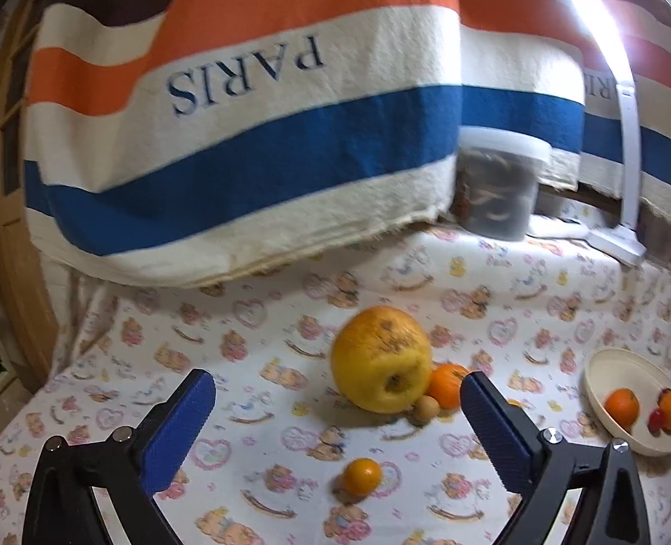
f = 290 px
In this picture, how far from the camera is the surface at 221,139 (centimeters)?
18.8 cm from the camera.

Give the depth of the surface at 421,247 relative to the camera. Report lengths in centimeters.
It's 24.9 cm away.

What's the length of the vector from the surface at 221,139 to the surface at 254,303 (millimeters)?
157 mm or so.

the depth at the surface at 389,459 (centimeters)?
Its depth is about 18.8 cm.

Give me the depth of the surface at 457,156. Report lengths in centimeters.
Around 25.8 cm.

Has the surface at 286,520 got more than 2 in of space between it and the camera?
yes

